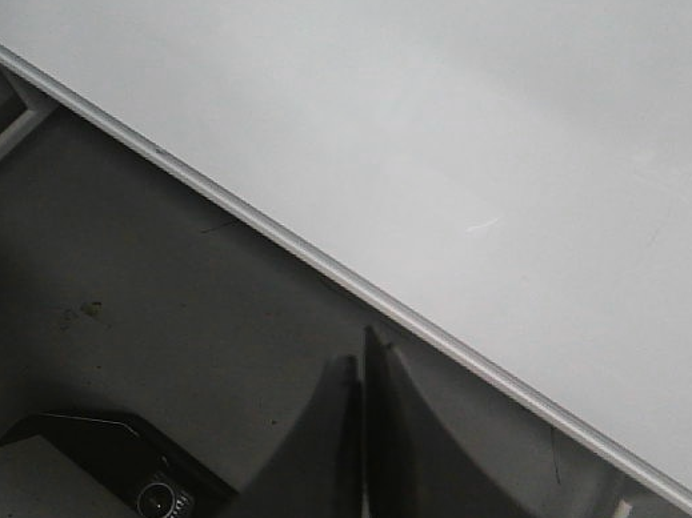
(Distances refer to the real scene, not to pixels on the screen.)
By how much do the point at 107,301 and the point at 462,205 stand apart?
2.604 feet

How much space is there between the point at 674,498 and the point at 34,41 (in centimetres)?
58.0

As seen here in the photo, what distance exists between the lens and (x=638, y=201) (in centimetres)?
37.4

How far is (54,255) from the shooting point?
3.548ft

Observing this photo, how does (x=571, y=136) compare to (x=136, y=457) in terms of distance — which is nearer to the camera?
(x=571, y=136)

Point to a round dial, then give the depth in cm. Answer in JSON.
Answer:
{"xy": [160, 502], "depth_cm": 85.9}

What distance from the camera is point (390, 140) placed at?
16.97 inches

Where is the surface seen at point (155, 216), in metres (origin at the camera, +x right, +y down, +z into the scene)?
(-0.315, -0.071, 1.089)

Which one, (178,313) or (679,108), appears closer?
(679,108)

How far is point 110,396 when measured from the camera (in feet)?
3.386

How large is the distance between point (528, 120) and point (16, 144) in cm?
101.0

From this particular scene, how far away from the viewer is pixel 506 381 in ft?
1.512

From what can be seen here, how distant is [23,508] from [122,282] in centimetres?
44.3

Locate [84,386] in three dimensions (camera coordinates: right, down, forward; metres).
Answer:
(-0.401, 0.195, 1.034)

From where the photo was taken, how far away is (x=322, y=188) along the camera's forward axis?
18.58 inches

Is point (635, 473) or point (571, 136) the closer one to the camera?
point (571, 136)

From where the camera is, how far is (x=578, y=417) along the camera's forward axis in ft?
1.457

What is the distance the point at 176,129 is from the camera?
50.7 centimetres
